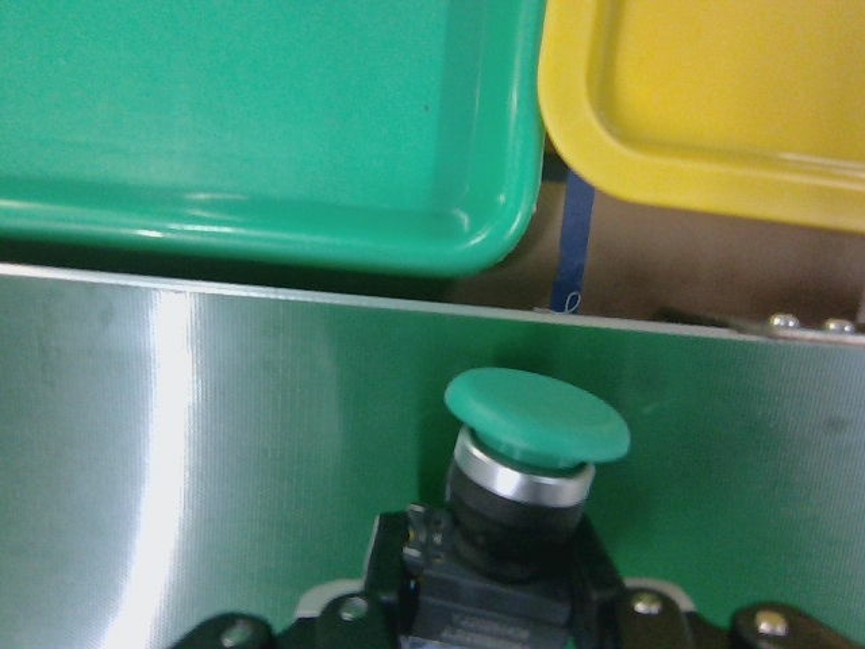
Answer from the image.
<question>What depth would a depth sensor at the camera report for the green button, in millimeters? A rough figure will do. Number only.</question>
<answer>129</answer>
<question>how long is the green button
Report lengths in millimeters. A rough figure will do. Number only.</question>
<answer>40</answer>
